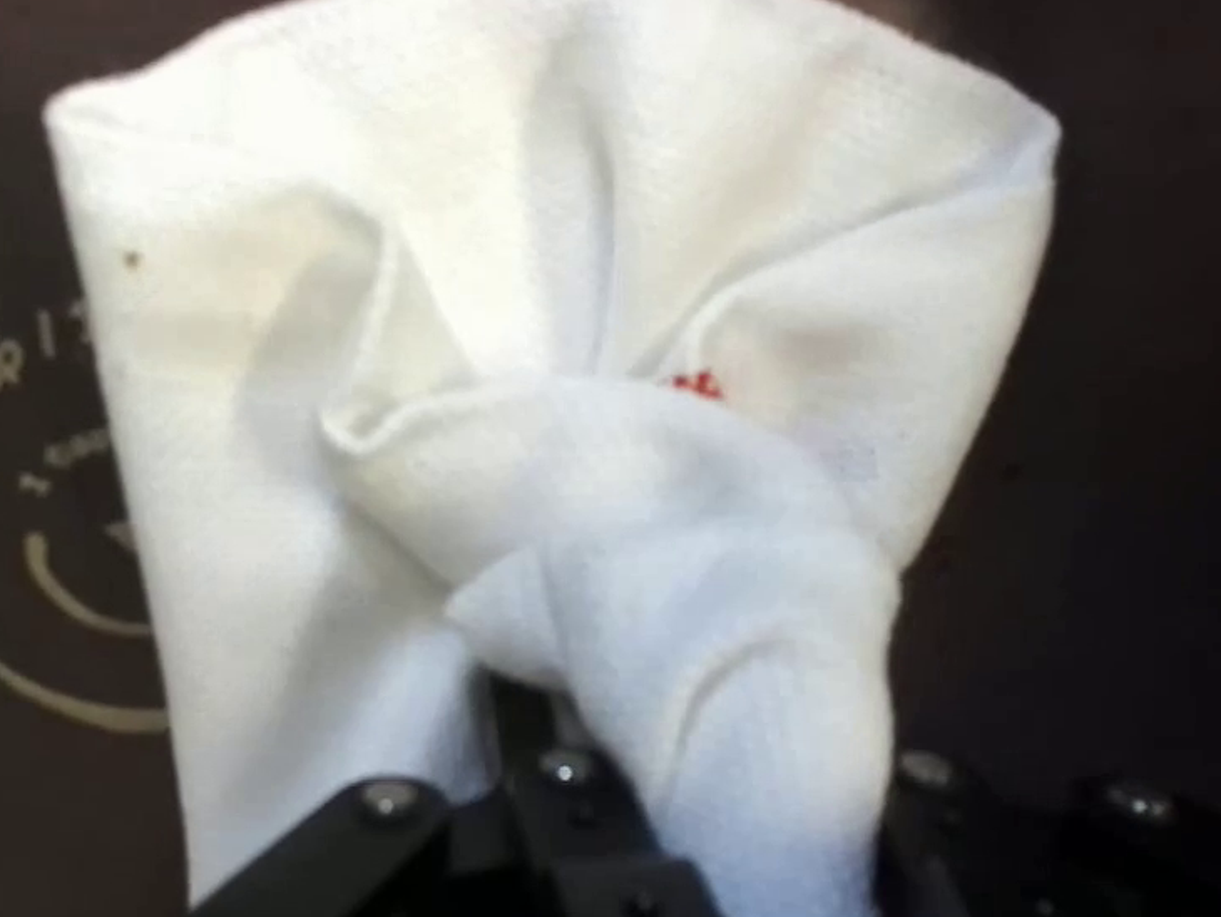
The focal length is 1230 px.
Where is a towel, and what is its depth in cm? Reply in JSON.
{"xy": [561, 243], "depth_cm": 15.0}
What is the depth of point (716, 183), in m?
0.146
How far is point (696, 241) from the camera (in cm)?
14.8
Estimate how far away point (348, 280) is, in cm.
14.8
